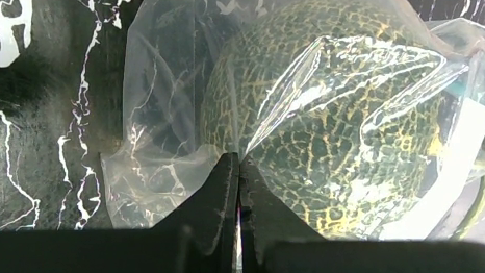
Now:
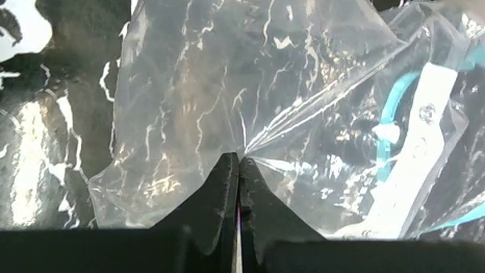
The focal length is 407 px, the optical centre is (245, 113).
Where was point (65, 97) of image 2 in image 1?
out of view
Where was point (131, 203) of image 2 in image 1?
hidden
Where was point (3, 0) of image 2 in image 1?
out of view
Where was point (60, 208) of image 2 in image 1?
out of view
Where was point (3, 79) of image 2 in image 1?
out of view
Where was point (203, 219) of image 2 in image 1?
on the gripper
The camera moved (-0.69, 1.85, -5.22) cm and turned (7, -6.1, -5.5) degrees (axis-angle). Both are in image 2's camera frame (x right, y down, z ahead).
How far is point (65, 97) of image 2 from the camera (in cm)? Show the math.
Match in image 1: out of view, so can't triangulate
Depth ~ 19.5 cm
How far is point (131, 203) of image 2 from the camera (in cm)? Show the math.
Match in image 1: hidden, so can't triangulate
Depth ~ 22.1 cm
